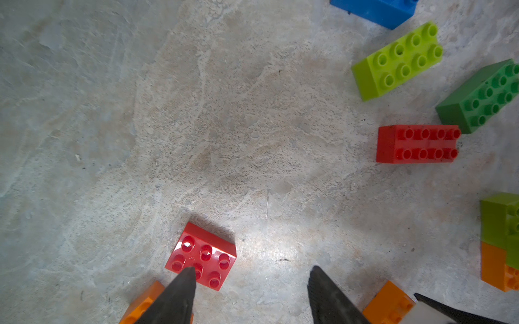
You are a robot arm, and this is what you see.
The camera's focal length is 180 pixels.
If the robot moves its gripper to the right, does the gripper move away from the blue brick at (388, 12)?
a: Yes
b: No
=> b: No
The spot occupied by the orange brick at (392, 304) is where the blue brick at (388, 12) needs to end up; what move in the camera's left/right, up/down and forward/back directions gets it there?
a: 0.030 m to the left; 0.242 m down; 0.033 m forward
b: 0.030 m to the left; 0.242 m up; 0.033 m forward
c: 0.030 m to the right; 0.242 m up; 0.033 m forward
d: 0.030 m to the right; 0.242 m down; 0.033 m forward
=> d: 0.030 m to the right; 0.242 m down; 0.033 m forward
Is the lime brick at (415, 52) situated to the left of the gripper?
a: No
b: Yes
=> a: No
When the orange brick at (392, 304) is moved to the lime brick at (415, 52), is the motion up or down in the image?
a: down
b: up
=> b: up
